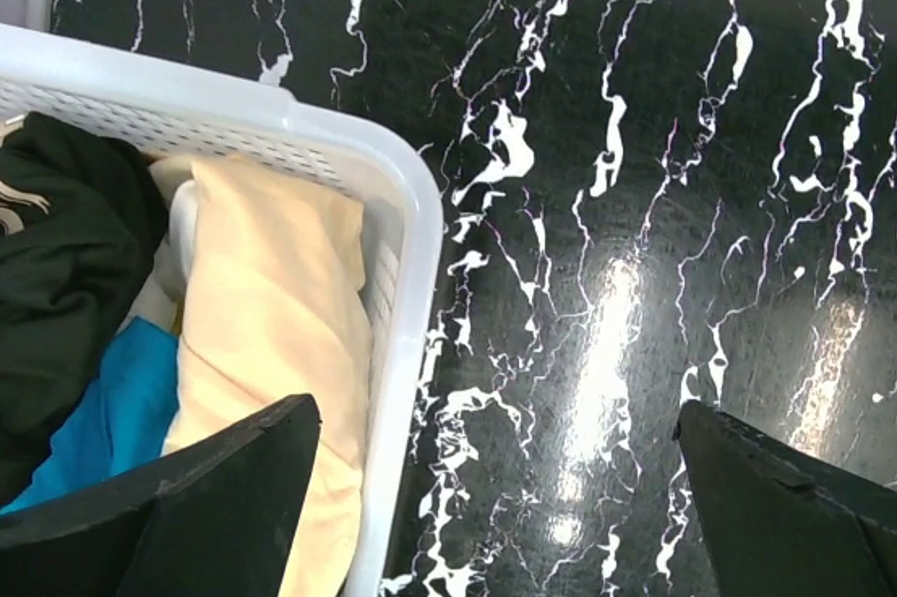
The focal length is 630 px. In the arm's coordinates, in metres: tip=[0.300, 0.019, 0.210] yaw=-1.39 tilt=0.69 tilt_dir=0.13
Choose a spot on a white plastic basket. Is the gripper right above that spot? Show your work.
White plastic basket: at (166, 106)
Going straight down, the gripper lands at: (487, 294)
Error right in the picture ≈ -0.117 m
Error up in the picture ≈ 0.080 m
Picture right, in the arm's axes = (cos(yaw), sin(yaw)) = (cos(-1.39), sin(-1.39)) = (0.180, -0.984)
Picture up, in the arm's axes = (-sin(yaw), cos(yaw)) = (0.984, 0.180)
Move = error right * picture right + error up * picture up = -0.117 * (0.180, -0.984) + 0.080 * (0.984, 0.180) = (0.058, 0.130) m
Goal = tip + move = (0.300, 0.019) + (0.058, 0.130) = (0.358, 0.149) m
Length of the move = sqrt(0.058^2 + 0.130^2) = 0.142 m
Lined up (within 0.02 m)? 0.142 >= 0.02, so no
